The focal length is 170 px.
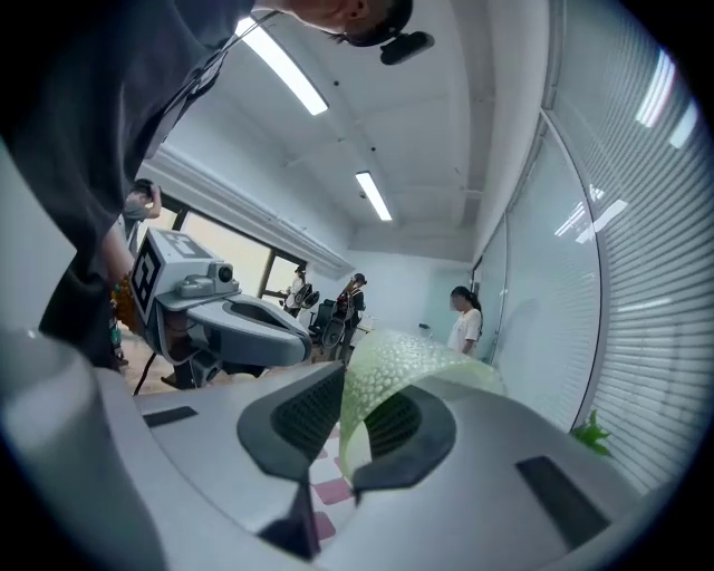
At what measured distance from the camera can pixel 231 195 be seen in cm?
174.4

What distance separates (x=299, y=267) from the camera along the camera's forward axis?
3.663 meters

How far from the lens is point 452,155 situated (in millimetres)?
1978

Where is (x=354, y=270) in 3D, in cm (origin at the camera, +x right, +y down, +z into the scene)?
(-4.5, -32.1, 443.0)

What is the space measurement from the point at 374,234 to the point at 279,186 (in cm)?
264.0

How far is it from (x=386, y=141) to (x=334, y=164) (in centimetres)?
103.8

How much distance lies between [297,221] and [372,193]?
1533 mm

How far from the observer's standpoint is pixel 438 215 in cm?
355.0

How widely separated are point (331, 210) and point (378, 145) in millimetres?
1906

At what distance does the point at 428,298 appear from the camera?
3434 mm

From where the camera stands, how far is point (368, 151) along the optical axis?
228.0 centimetres

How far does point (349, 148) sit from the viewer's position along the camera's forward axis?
207.8cm

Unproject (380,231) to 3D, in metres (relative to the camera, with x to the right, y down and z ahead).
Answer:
(0.671, -1.369, 4.352)

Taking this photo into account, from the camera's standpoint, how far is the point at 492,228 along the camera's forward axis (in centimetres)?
175.7

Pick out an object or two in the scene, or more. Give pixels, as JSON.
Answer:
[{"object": "cup wall", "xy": [408, 373]}]

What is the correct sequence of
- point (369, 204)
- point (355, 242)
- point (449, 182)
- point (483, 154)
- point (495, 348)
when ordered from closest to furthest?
1. point (495, 348)
2. point (483, 154)
3. point (449, 182)
4. point (369, 204)
5. point (355, 242)

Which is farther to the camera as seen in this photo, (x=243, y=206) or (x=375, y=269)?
(x=375, y=269)

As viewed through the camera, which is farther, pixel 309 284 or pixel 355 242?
pixel 355 242
